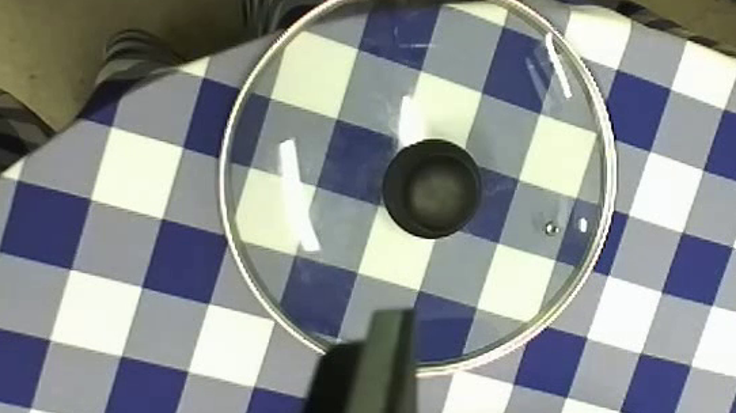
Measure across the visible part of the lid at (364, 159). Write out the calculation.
True span: about 24.4 cm
Edge pixels: (228, 127), (610, 217)
Apparent span = sqrt((610 - 228)^2 + (217 - 127)^2) = 392 px
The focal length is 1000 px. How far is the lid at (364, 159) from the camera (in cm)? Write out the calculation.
Distance = focal length * true span / apparent span = 1000 * 24.4 / 392 = 62.2 cm
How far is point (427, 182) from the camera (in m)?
0.587
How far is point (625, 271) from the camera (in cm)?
66.5
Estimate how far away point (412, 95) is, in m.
0.615
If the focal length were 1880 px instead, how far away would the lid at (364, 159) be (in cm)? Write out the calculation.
Distance = focal length * true span / apparent span = 1880 * 24.4 / 392 = 117.0 cm
